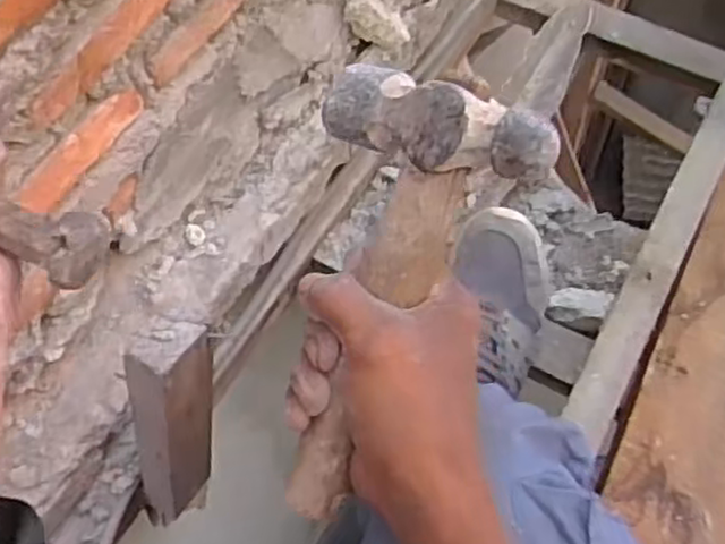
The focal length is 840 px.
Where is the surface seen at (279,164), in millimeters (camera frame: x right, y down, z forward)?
(-87, -113, 884)

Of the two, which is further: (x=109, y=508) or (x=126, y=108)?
(x=109, y=508)

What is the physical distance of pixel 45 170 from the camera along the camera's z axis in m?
0.663

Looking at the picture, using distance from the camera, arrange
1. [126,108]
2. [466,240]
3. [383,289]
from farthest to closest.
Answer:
[466,240] > [126,108] > [383,289]

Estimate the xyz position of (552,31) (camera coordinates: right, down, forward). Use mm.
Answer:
(260, -330, 1119)

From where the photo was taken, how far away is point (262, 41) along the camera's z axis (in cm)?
82.9

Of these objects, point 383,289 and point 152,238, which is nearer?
point 383,289

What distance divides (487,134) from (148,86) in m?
0.451

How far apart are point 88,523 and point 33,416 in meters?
0.127

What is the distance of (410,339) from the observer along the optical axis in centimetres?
37.2

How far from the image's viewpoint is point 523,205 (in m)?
1.054

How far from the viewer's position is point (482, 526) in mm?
368

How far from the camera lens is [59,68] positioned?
62.1 centimetres

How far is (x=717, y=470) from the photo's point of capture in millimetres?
706

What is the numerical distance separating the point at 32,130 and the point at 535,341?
1.744ft

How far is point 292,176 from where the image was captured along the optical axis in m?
0.884

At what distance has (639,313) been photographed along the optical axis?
0.737 meters

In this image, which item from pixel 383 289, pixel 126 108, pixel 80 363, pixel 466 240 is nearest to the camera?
pixel 383 289

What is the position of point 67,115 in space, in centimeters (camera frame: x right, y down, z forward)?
(-22.8, -12.2, 65.7)

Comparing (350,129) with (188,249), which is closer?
(350,129)

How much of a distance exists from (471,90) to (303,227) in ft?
1.921

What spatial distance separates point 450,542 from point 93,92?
47.5 centimetres

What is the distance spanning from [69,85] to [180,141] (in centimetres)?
14.9
